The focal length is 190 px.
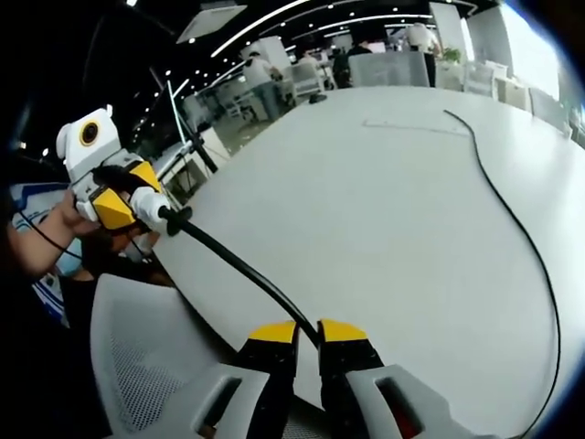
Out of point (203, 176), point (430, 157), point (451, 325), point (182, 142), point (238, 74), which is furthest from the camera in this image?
point (238, 74)

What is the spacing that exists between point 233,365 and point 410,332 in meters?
0.17

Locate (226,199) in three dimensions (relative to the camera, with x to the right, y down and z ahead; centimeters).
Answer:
(-18.5, -6.8, 45.2)

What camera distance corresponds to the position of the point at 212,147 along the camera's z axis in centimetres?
178.2

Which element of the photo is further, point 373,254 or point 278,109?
point 278,109

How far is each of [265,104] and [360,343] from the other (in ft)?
12.71

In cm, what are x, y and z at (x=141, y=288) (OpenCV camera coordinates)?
(-28.8, 11.0, 24.7)

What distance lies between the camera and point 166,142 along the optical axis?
0.59m

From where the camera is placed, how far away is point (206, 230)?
398 mm

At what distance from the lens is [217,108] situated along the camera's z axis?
167.02 inches

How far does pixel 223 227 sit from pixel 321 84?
293.1 cm

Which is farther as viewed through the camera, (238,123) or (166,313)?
(238,123)

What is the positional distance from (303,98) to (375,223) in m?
3.36

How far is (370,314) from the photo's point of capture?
18.1 centimetres

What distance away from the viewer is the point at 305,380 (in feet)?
0.51

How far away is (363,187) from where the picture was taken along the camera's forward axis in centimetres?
31.0

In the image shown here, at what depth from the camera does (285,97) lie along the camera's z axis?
129.96 inches
